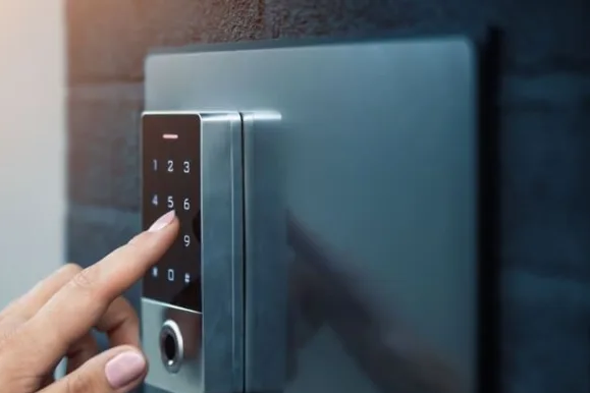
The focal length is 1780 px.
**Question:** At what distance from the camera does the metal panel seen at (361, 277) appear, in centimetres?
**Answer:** About 83.8 centimetres.

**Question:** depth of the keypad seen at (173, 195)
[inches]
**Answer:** About 36.1 inches.

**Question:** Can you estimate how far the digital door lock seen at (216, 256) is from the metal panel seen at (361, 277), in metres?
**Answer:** About 0.083 metres.

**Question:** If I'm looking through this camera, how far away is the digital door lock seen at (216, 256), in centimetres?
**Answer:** About 88.8 centimetres.

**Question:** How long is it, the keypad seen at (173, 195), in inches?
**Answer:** About 3.9 inches.

